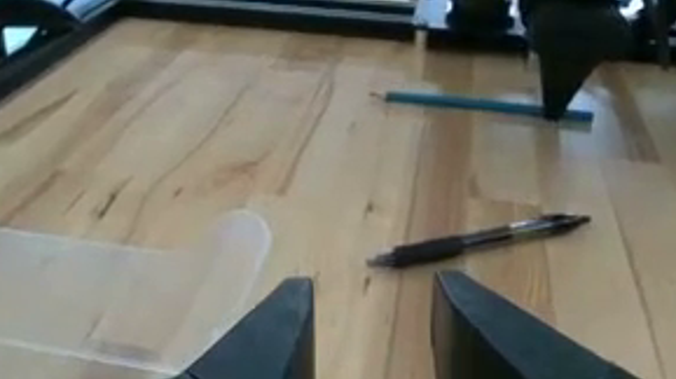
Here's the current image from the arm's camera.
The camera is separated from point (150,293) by 0.378 m.
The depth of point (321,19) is 0.763 m.
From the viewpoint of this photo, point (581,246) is 0.438 m away.
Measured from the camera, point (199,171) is 0.491 m away.
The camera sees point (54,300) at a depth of 0.367 m.
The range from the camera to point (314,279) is 0.396 m.
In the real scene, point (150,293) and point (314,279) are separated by 0.084 m, point to point.
